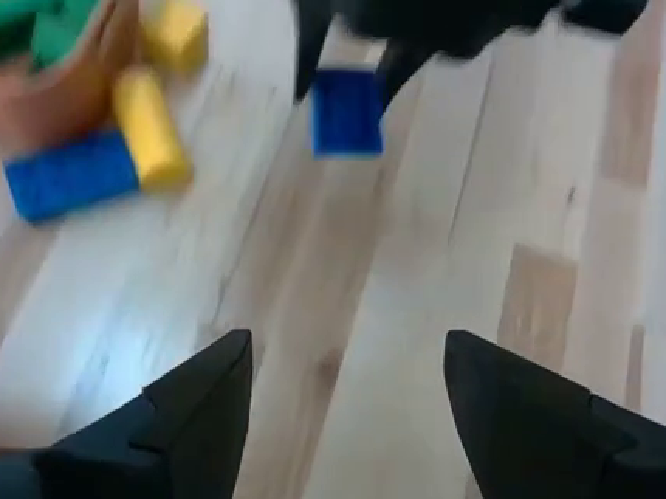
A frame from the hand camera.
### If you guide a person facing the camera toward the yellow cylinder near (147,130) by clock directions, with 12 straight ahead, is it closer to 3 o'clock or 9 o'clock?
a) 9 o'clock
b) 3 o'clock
b

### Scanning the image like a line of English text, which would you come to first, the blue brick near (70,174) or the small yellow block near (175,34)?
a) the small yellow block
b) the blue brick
b

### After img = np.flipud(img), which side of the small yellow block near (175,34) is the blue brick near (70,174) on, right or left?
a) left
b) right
a

